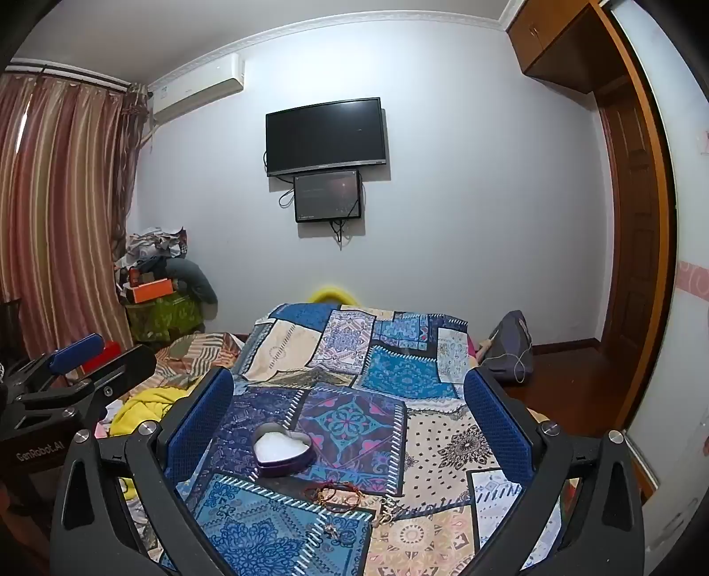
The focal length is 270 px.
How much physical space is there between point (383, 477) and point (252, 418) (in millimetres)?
266

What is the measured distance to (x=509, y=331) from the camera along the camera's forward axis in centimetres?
145.0

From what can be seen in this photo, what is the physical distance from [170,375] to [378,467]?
37.46 inches

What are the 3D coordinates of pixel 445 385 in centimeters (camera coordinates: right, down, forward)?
(27.6, 25.5, 69.2)

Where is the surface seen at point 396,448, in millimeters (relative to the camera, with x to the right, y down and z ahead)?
(86, 260, 402)

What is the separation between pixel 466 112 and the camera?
1327 millimetres

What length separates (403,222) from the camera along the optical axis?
1576mm

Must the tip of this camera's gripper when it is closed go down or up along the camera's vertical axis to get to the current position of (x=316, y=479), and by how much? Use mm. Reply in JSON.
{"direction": "down", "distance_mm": 245}

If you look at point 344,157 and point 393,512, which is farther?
point 344,157

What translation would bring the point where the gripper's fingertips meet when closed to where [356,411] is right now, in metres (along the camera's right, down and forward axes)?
(0.019, 0.187, 0.355)

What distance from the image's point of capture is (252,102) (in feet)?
4.935

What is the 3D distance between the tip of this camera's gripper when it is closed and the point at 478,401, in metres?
0.064

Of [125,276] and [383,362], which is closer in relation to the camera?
[383,362]

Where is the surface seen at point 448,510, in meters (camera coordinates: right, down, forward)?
(0.127, 0.269, 0.241)

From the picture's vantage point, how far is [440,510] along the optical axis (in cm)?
24.7

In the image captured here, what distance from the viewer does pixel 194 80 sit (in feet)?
4.472

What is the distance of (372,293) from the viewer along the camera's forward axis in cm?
171.6

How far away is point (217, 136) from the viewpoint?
1599 millimetres

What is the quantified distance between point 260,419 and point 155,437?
18.07 inches

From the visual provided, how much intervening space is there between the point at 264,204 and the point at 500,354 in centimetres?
173.3

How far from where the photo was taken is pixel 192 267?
166.9 cm

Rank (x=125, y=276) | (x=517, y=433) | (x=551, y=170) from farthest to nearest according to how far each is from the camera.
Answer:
1. (x=125, y=276)
2. (x=551, y=170)
3. (x=517, y=433)

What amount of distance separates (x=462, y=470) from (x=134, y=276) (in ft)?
6.548

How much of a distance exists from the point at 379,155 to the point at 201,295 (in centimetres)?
151.7

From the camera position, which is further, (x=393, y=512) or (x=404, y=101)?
(x=404, y=101)

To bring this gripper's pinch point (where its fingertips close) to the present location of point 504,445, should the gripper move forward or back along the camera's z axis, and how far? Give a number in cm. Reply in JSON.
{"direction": "back", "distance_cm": 5.2}

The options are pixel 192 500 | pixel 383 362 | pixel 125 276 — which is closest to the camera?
pixel 192 500
